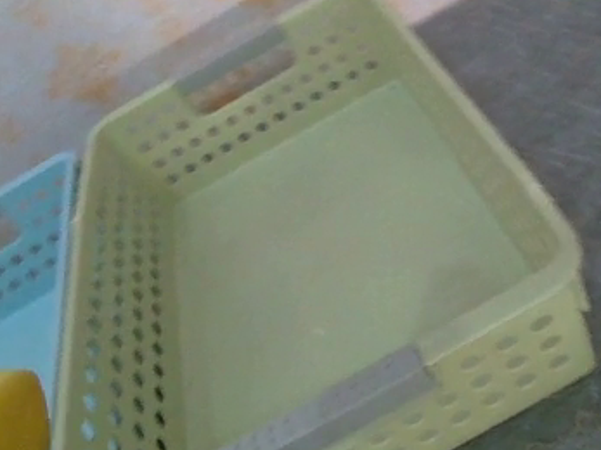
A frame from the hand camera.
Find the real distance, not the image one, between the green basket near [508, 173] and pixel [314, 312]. approx. 14.8 cm
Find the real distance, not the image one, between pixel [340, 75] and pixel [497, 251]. approx. 19.3 cm
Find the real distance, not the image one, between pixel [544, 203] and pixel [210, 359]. approx. 21.8 cm
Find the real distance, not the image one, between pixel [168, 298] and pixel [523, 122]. approx. 23.8 cm
